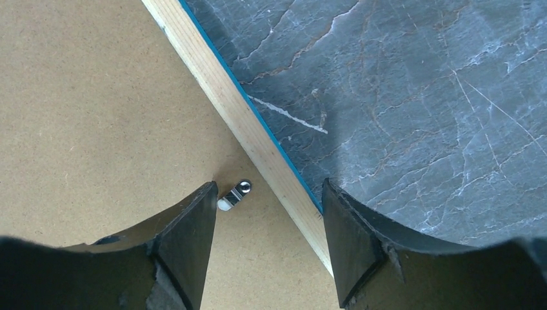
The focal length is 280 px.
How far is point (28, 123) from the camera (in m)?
0.16
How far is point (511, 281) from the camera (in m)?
0.04
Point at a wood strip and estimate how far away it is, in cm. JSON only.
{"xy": [222, 90], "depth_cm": 14.5}
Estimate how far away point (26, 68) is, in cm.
14.4
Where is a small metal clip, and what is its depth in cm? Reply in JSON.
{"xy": [240, 190], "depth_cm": 15.4}
